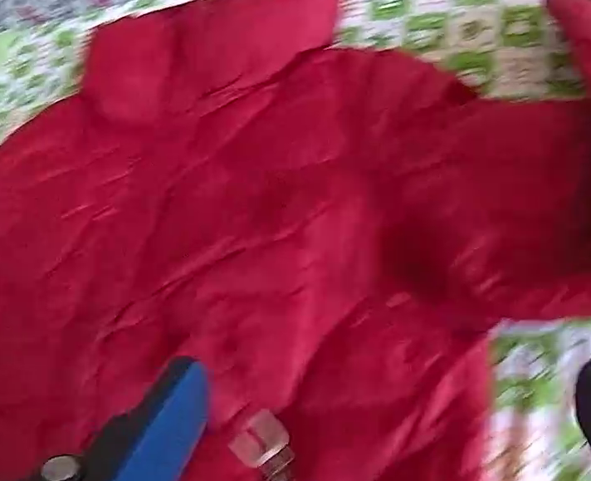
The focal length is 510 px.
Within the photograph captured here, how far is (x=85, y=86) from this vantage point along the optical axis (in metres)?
0.46

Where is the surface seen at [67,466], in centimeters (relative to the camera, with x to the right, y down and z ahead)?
(-4.2, 3.9, 7.8)

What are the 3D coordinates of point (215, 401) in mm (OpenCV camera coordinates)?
(-41, 78, 241)

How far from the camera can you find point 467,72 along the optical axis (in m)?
0.37

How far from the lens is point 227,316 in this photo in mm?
267

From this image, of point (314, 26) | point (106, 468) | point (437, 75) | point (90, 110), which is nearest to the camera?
point (106, 468)

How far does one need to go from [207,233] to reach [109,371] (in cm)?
10.2

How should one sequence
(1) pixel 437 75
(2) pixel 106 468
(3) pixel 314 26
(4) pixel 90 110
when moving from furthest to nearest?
(4) pixel 90 110, (3) pixel 314 26, (1) pixel 437 75, (2) pixel 106 468

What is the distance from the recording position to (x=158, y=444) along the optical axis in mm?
93

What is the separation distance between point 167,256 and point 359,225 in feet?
0.41

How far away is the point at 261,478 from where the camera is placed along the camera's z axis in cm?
21.5

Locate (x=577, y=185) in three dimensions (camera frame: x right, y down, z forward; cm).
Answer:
(13.2, -2.6, 21.4)

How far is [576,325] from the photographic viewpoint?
230 mm

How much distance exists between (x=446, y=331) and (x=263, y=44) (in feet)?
0.91

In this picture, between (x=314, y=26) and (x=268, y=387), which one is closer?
(x=268, y=387)

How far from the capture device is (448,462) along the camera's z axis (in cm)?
18.1

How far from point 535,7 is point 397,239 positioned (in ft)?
0.85

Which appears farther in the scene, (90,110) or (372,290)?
(90,110)

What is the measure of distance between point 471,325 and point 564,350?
0.05 m

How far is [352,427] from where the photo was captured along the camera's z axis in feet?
0.69

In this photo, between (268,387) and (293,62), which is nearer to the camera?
(268,387)

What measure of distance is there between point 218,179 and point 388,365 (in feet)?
0.61

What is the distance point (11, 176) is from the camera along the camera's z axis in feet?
1.34
